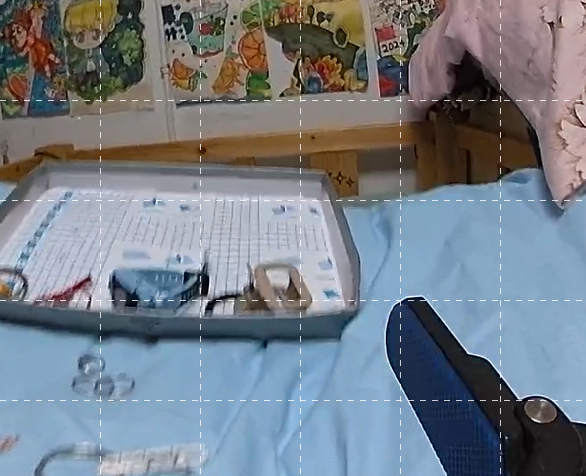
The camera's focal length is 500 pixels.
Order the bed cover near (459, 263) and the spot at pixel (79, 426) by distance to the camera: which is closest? spot at pixel (79, 426)
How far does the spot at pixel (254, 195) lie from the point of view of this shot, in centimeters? 58.3
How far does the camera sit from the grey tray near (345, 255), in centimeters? 46.3
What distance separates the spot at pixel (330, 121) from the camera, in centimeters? 125.5
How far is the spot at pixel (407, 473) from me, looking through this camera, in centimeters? 21.7
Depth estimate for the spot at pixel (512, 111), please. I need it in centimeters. 82.7
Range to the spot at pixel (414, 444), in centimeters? 23.2
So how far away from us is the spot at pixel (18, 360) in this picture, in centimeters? 32.9
